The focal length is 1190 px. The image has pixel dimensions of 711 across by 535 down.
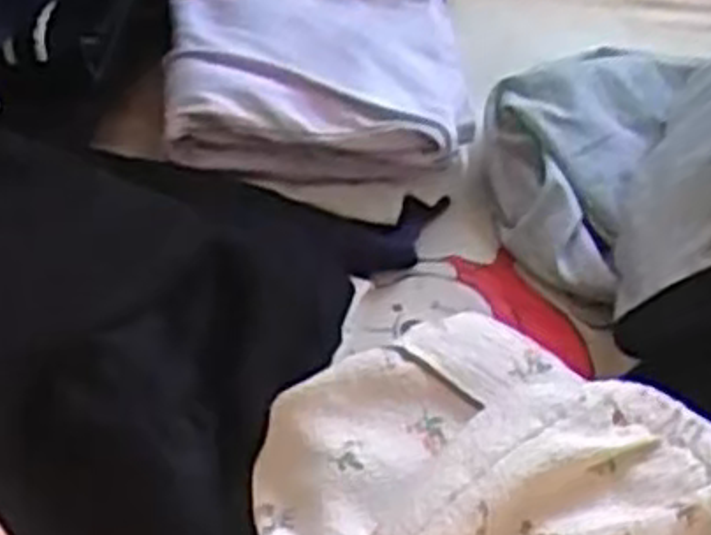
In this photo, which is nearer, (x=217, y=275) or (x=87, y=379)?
(x=87, y=379)

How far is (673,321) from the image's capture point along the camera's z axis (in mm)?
513

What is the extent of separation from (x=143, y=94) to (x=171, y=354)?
216 millimetres

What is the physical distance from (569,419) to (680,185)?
18.8 cm

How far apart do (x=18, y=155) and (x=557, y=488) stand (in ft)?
0.860

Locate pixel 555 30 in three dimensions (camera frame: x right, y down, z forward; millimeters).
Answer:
(121, -143, 711)

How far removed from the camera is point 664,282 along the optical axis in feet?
1.689

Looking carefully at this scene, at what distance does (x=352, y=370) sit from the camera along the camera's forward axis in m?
0.402

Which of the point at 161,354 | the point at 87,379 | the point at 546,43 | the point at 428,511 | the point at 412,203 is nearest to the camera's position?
the point at 428,511

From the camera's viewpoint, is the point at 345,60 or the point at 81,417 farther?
the point at 345,60

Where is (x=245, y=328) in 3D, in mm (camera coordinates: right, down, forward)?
(-42, 23, 459)

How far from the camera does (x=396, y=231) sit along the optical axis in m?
0.566

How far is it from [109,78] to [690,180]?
0.289 metres

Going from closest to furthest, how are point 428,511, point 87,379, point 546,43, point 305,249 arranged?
point 428,511
point 87,379
point 305,249
point 546,43

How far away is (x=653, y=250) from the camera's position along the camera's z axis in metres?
0.521

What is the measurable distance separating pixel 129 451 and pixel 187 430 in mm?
33

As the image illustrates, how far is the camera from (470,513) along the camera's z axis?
1.167 ft

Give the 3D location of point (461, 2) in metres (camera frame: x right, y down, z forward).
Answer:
(0.064, -0.160, 0.710)

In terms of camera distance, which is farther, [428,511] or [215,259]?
[215,259]

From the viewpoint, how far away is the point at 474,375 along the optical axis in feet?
1.340

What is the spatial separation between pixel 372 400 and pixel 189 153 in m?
0.194

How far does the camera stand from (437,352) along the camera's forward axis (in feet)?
1.346

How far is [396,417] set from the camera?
0.397 m
